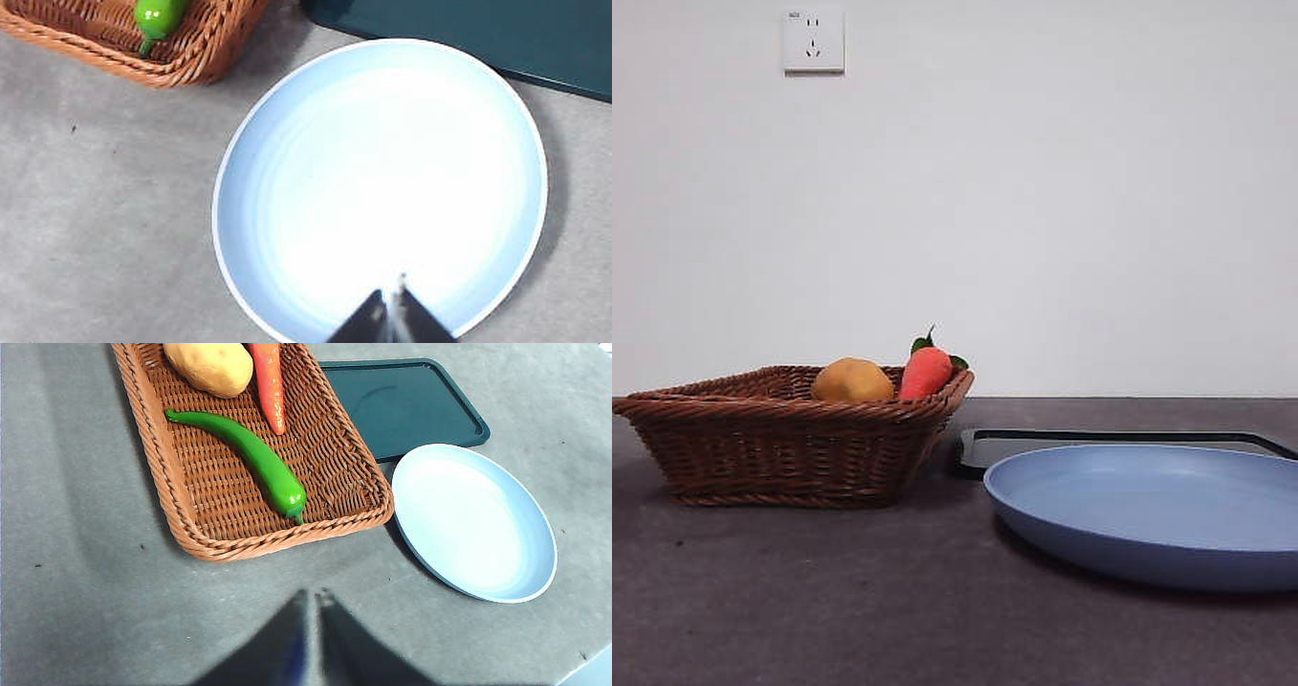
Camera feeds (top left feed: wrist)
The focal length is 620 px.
sideways move needed to align with the blue plate at (379, 189)?
Answer:
left 0.007 m
How far is it, along the gripper's heading, from the fingertips to the blue plate at (379, 189)?
Answer:
roughly 0.253 m
